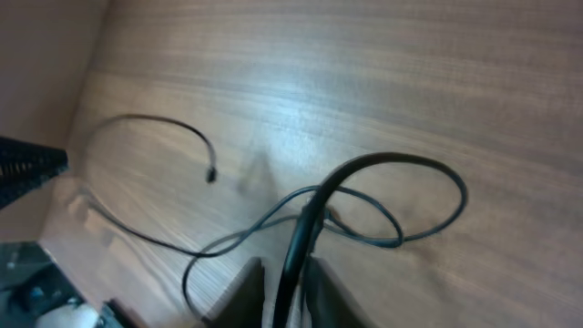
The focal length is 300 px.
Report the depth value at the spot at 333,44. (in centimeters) 43.0 centimeters
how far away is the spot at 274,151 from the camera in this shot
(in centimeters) 45.9 centimeters
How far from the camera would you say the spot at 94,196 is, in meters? 0.705 meters
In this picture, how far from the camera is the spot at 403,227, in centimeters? 35.3 centimeters
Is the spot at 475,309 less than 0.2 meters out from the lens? no
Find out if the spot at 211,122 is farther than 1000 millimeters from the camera no
